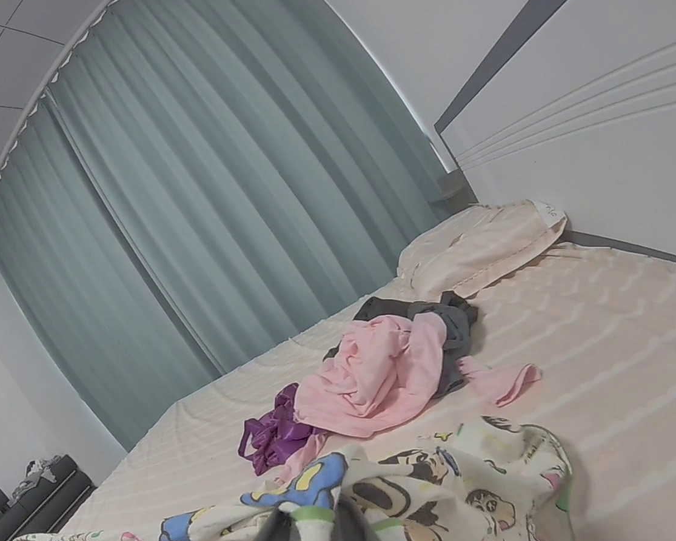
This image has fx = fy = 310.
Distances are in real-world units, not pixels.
As the crow flies, point <77, 462> to point <234, 143> is 2.76 m.
The depth of point <234, 143> is 1.62 m.
The depth of point <77, 462> is 1.76 m.
Taking depth into account, point <299, 299> and point <111, 434> are 2.30 m apart.
The 3D distance between point <552, 318> and point <48, 132> comes to 2.99 m.
The distance between the lens and point <111, 434> is 2.17 m.
